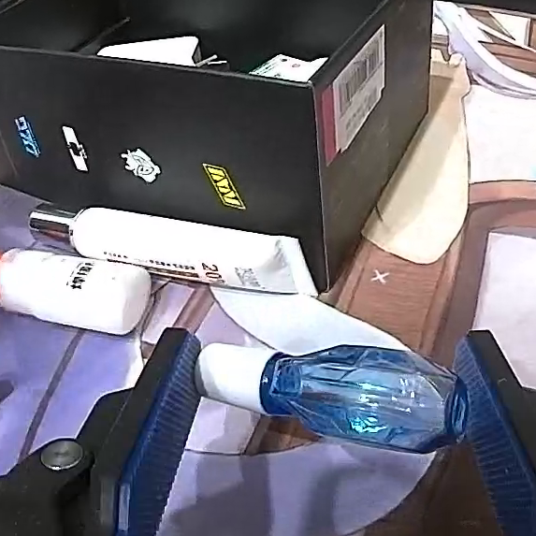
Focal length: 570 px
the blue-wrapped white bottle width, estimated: 1.7 cm
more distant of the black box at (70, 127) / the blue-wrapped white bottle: The black box
